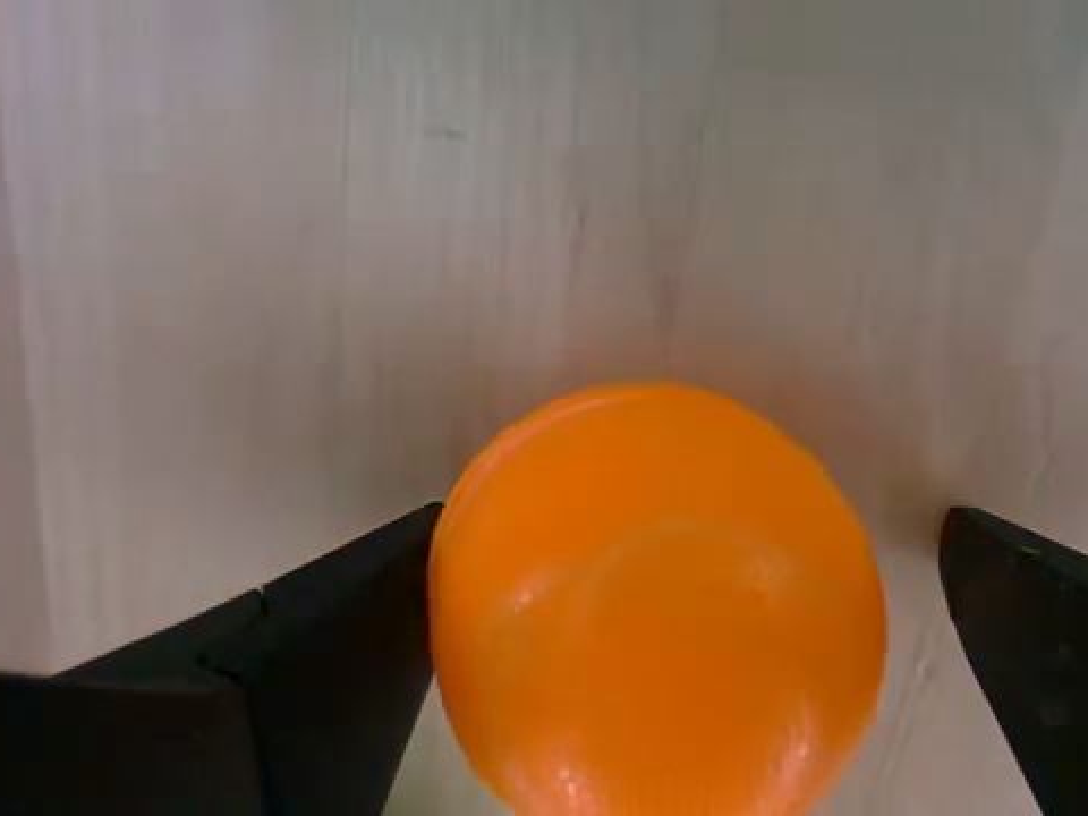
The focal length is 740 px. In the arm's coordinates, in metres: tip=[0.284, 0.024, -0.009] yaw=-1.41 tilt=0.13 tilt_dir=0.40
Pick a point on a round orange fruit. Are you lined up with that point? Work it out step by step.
Round orange fruit: at (658, 599)
Spot straight below the gripper: (697, 543)
Error right in the image: about -0.006 m
Error up in the image: about 0.007 m (measured parallel to the ground, though from here the point appears below the landing spot)
Image right, in the arm's axes = (cos(yaw), sin(yaw)) = (cos(-1.41), sin(-1.41)) = (0.160, -0.987)
Image up, in the arm's axes = (-sin(yaw), cos(yaw)) = (0.987, 0.160)
Move = error right * image right + error up * image up = -0.006 * (0.160, -0.987) + 0.007 * (0.987, 0.160) = (0.006, 0.007) m
Goal = tip + move = (0.284, 0.024) + (0.006, 0.007) = (0.290, 0.031) m
Distance to move = sqrt(0.006^2 + 0.007^2) = 0.009 m
Lined up (within 0.02 m)? 0.009 < 0.02, so yes
